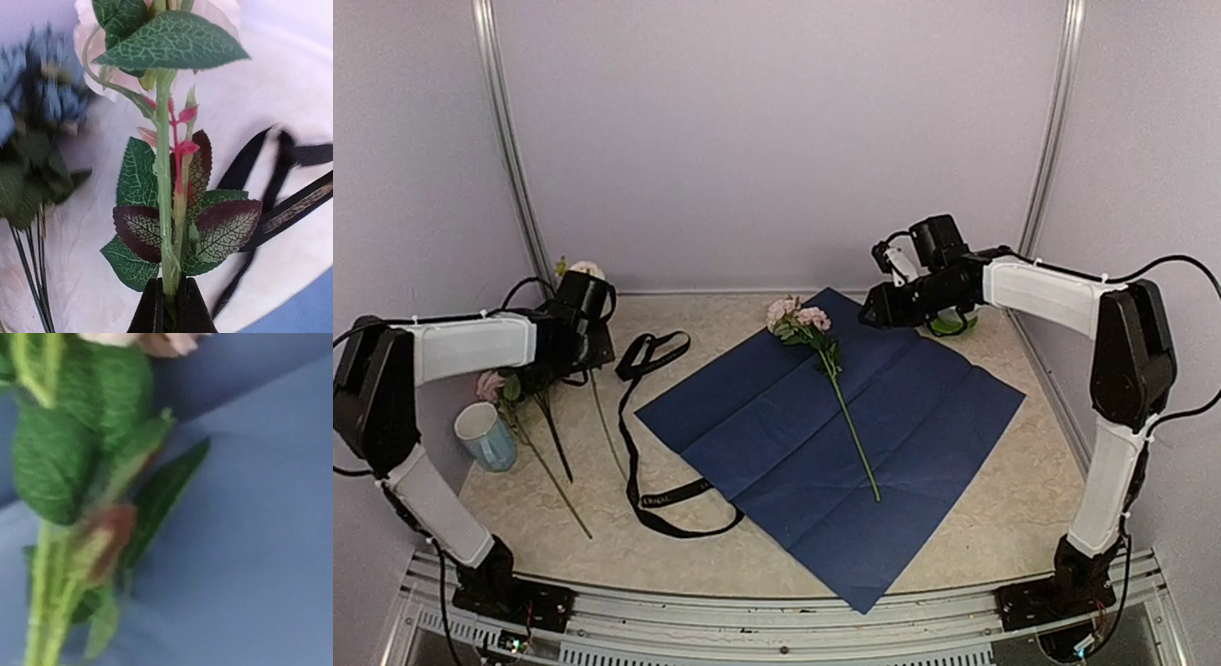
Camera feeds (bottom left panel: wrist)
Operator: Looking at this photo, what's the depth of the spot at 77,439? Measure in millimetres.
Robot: 230 millimetres
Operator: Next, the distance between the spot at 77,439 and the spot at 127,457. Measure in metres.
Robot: 0.018 metres
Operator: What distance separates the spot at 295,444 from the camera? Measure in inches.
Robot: 9.8 inches
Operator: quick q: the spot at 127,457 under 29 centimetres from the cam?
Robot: yes
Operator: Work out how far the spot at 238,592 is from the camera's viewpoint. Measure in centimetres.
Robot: 24.1 centimetres
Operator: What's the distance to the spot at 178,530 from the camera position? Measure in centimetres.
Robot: 24.9 centimetres
